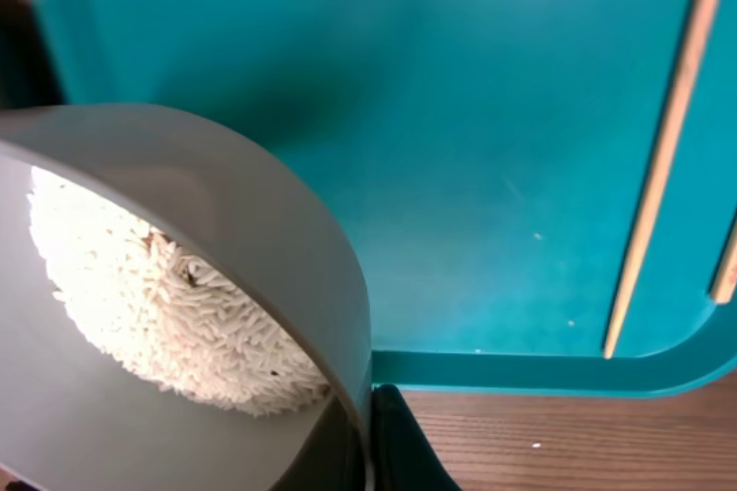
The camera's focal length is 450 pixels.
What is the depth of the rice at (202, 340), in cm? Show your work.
True span ≈ 8.8 cm
Endpoints: (30, 220), (298, 408)
Span in the image = sqrt((298 - 30)^2 + (408 - 220)^2) = 327 px
Distance from the camera = focal length * true span / span in the image = 450 * 8.8 / 327 = 12.1 cm
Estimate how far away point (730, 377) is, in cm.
23.4
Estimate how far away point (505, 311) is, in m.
0.23
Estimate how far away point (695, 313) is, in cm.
21.4
